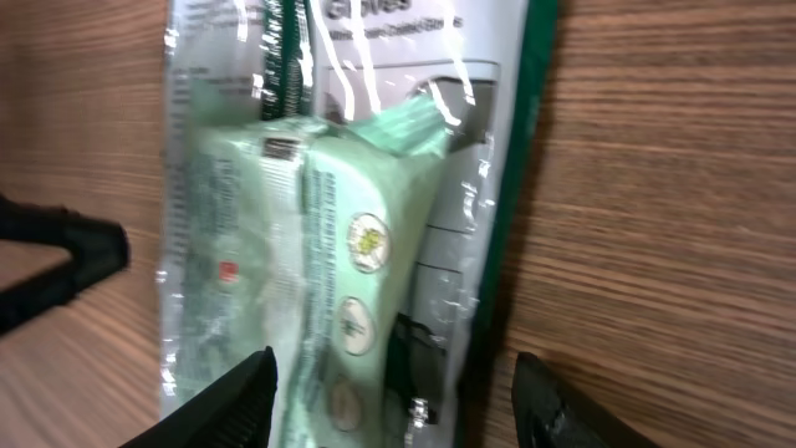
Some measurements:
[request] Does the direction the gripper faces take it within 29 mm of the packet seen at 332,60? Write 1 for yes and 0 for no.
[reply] 0
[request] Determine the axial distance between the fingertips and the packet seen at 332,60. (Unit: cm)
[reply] 4.7 cm
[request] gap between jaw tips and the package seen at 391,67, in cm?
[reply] 7.4 cm
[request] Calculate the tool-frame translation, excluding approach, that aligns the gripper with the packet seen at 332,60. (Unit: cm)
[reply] left: 1.7 cm; up: 6.6 cm
